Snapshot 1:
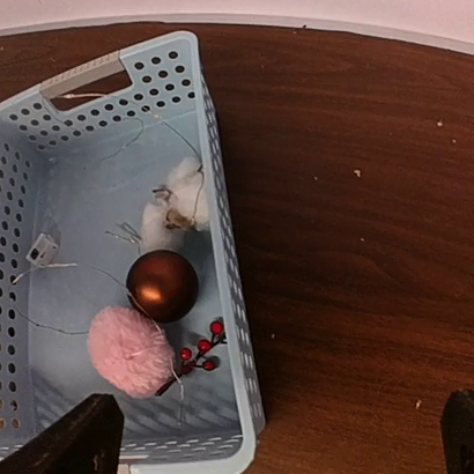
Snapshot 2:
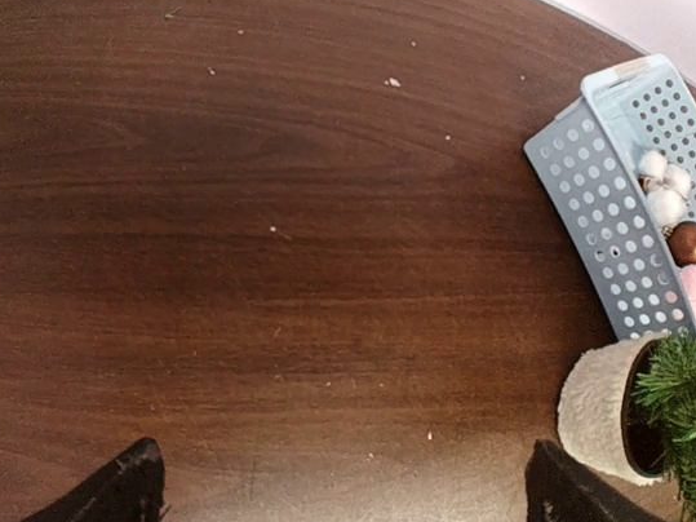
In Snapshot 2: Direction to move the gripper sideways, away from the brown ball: left.
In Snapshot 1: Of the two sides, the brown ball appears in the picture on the left.
